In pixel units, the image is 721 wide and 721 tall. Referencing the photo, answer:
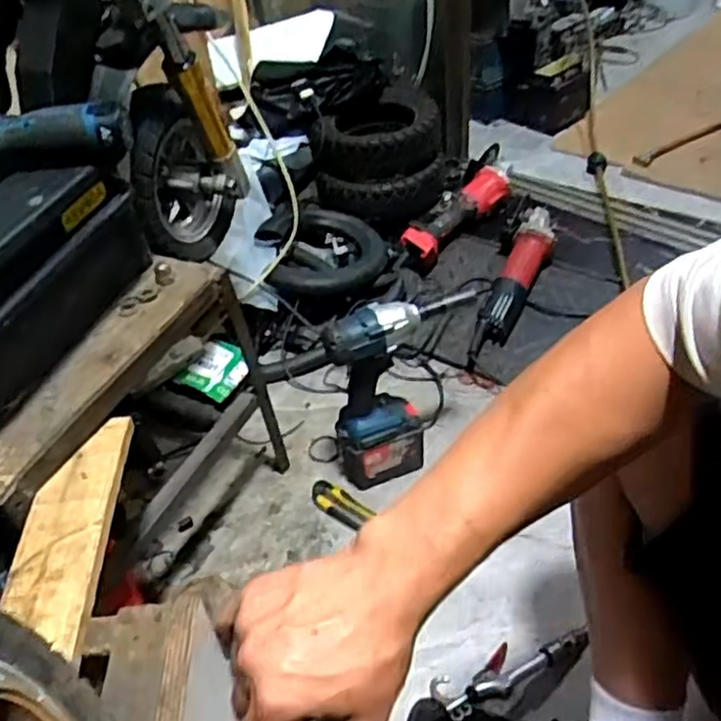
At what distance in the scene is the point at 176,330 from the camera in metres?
0.80

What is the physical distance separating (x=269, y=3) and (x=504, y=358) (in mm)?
1310

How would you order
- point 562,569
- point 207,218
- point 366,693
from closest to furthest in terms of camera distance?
point 366,693 < point 562,569 < point 207,218

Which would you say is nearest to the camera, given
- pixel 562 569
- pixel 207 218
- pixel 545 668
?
pixel 545 668

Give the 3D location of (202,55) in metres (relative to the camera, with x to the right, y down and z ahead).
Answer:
(-0.331, -0.641, 1.542)

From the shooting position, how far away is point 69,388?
72.1cm

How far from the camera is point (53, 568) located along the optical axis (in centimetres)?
61.0

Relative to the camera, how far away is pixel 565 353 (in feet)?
1.44

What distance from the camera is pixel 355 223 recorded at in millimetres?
1434

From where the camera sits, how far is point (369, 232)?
1.44 meters

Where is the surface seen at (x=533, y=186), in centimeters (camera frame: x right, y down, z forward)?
(35.9, -36.1, 149.2)

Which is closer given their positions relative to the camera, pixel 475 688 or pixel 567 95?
pixel 475 688

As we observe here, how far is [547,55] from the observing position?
5.884 ft

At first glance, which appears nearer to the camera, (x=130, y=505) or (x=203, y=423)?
(x=130, y=505)

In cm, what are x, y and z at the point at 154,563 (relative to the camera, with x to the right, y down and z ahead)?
(-28.0, 27.7, 99.3)

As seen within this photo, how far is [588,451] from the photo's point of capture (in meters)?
0.42

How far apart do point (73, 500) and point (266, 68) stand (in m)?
1.12

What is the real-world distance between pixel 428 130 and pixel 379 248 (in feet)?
0.81

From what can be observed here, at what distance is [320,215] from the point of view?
4.681ft

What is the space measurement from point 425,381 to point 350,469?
0.22 metres

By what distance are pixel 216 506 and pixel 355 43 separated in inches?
39.83

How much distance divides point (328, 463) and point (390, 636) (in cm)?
70.3
